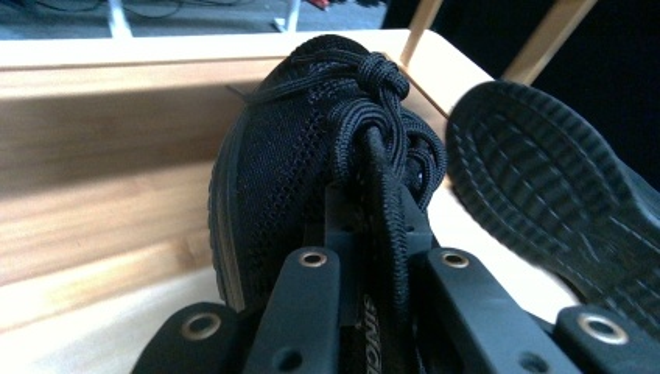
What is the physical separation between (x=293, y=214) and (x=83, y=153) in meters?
0.197

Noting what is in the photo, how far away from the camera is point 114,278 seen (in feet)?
0.598

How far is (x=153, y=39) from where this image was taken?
1.092ft

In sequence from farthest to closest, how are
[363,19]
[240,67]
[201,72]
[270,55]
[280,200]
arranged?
[363,19] > [270,55] > [240,67] > [201,72] > [280,200]

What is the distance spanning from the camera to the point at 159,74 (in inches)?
11.87

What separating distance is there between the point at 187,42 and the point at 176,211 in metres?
0.210

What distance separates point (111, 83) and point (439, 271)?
0.310m

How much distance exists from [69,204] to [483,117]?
0.302 metres

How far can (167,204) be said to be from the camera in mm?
222

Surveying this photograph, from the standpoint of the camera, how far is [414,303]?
0.077m

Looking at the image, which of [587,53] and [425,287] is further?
[587,53]

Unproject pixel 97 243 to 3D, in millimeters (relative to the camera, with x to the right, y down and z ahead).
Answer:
(-135, 33, 194)

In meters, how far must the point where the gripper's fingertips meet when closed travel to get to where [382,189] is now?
0.029

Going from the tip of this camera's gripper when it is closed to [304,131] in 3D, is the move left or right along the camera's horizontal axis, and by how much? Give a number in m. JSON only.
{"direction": "left", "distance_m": 0.019}

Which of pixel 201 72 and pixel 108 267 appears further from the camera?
pixel 201 72

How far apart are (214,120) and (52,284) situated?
15.9cm

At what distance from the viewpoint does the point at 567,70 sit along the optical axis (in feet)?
2.911

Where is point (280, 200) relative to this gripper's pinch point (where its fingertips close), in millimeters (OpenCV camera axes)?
(-27, -3, 5)

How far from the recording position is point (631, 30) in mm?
757

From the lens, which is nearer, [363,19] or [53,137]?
[53,137]

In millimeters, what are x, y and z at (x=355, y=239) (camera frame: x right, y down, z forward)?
(6, 13, 82)

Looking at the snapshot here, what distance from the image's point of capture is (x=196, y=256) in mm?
202

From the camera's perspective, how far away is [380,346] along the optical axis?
7.8 centimetres

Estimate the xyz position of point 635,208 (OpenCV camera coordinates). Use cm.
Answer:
(20.4, 1.4, 22.4)

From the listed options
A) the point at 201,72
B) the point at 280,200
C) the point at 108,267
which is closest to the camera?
the point at 280,200

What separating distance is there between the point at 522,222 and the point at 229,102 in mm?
267

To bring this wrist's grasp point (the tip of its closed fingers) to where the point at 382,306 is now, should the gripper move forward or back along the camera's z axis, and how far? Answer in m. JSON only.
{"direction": "back", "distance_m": 0.035}
